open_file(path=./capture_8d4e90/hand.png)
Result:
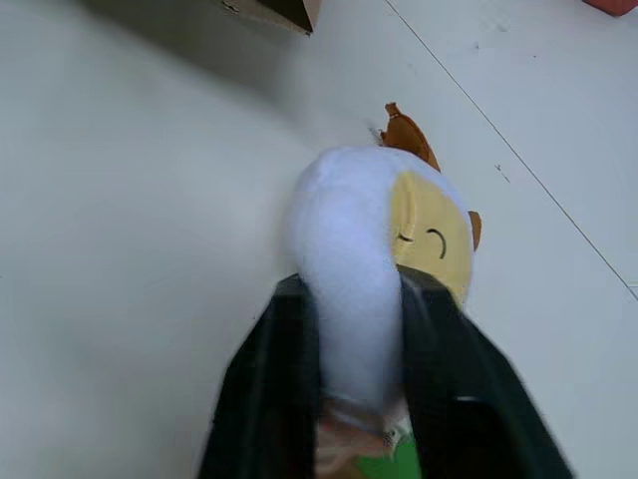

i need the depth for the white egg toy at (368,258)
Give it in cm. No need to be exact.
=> Estimated at 8 cm.
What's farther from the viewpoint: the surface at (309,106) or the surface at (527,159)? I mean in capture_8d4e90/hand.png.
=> Looks like the surface at (527,159).
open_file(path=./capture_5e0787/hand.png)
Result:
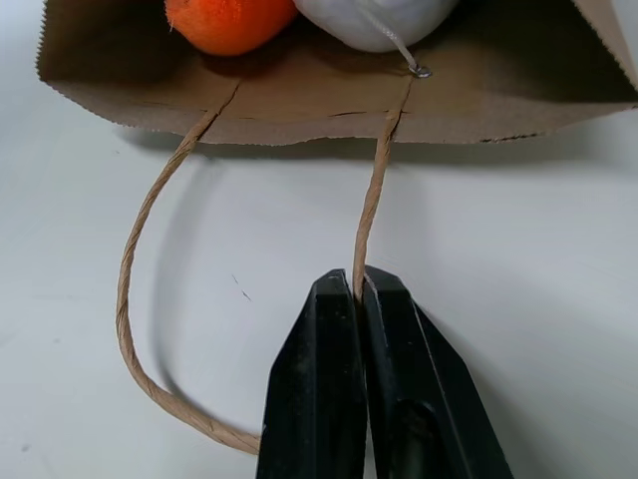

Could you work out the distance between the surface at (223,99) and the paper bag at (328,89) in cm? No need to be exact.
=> The distance is about 4 cm.
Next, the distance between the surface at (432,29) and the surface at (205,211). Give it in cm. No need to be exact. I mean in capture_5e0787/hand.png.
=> About 10 cm apart.
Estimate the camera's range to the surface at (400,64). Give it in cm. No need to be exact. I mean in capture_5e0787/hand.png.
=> 14 cm from the camera.
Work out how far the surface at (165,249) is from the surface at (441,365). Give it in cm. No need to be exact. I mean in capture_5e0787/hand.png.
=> roughly 9 cm
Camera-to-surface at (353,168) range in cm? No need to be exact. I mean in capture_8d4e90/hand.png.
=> Approximately 11 cm.
